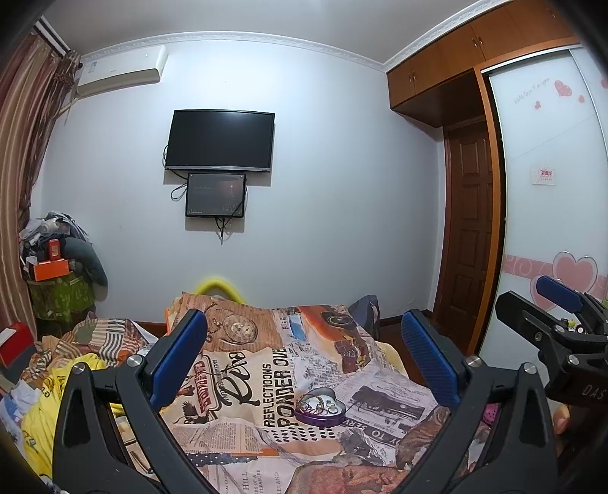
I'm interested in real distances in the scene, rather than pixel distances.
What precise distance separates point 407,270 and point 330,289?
813 millimetres

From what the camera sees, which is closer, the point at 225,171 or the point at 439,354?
the point at 439,354

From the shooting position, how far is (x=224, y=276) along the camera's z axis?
1565mm

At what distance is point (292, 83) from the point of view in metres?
1.534

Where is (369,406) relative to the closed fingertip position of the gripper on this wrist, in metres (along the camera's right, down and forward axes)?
(0.142, 0.318, 0.278)

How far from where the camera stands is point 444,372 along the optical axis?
70 millimetres

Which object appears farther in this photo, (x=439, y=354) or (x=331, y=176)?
(x=331, y=176)

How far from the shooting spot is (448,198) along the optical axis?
198.3 cm

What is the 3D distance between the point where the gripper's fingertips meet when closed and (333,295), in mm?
1766

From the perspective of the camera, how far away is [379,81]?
1.757m

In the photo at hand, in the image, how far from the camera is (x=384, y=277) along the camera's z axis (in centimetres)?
198.2

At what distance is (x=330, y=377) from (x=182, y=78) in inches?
80.56

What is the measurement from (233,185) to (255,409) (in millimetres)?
1331

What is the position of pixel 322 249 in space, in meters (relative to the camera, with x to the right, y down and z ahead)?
(0.131, 0.031, 1.762)

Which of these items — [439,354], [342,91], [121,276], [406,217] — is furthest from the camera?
[406,217]

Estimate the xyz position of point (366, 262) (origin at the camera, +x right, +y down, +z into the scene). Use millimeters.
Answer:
(512, 145, 1898)

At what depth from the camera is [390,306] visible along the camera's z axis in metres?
2.055

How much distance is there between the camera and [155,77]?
1.164 meters

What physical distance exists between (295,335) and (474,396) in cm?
88.7

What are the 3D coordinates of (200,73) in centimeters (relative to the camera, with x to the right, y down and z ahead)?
(-80.4, -132.0, 130.7)

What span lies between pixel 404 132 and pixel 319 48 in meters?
1.129

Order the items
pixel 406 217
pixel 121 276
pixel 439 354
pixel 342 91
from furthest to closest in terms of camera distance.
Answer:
1. pixel 406 217
2. pixel 342 91
3. pixel 121 276
4. pixel 439 354

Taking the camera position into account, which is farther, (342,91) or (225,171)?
(342,91)

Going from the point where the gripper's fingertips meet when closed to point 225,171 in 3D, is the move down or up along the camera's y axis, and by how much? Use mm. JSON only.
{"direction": "up", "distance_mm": 522}

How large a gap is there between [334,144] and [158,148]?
132.9 cm

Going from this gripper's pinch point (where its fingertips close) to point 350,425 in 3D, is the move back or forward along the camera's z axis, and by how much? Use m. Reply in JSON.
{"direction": "forward", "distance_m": 0.221}

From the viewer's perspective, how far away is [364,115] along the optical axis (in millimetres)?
1745
